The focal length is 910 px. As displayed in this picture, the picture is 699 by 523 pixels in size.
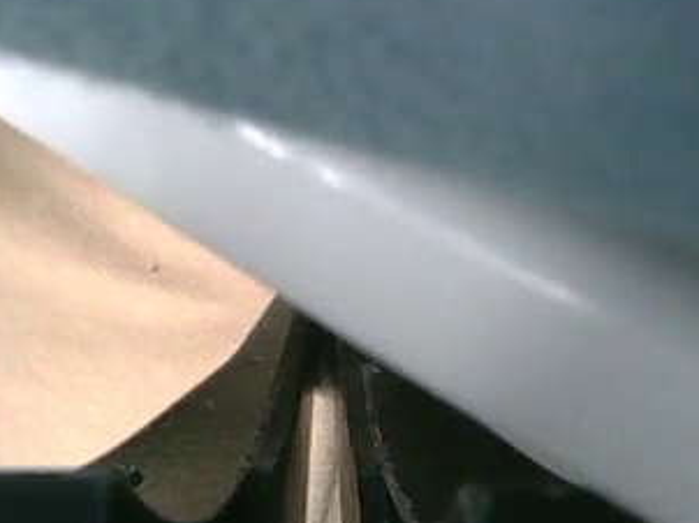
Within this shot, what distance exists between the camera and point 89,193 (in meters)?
0.179

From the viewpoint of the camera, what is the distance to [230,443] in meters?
0.086

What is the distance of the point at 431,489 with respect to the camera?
0.238 feet

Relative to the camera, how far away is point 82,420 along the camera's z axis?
219 millimetres

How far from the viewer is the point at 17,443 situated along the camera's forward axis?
0.774 ft

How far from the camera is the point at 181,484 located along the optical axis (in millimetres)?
74

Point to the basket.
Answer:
(533, 308)

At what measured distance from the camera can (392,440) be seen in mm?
87

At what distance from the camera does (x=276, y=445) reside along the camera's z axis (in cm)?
8.6
